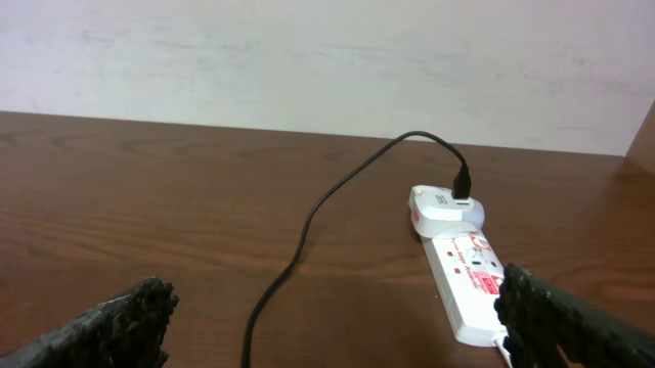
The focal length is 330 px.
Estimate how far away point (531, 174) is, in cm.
52.2
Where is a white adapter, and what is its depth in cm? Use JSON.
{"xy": [446, 219], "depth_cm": 33.0}
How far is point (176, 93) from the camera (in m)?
0.59
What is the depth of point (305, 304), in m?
0.29
